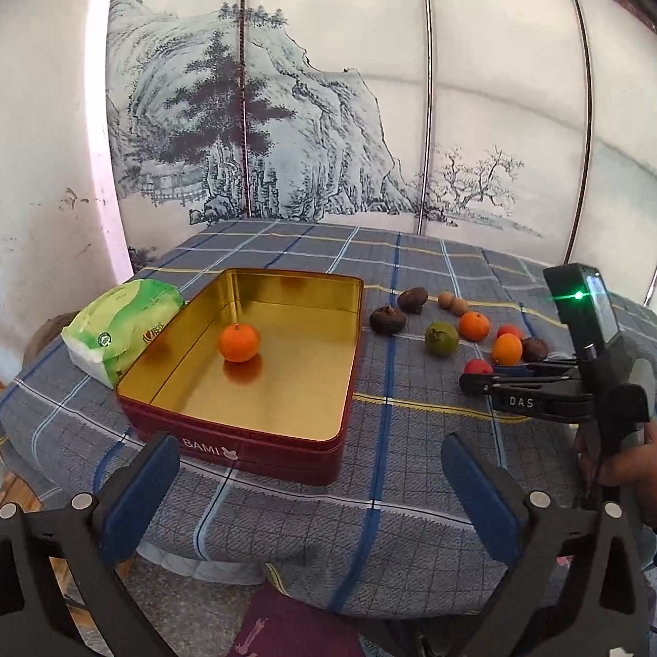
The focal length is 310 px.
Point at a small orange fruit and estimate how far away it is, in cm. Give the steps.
Pixel: (238, 343)
Edge pixels: (218, 343), (260, 343)
Size in the image = 260 - 218 = 42 px
True size ≈ 4.1 cm
Depth = focal length * true size / size in the image = 310 * 4.1 / 42 = 30.3 cm
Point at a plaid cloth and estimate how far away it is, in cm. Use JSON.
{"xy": [384, 542], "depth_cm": 15.8}
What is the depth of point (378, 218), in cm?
81.3
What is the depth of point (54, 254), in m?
0.71
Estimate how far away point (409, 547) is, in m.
0.16
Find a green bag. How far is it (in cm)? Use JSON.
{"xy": [120, 322], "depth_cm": 28.0}
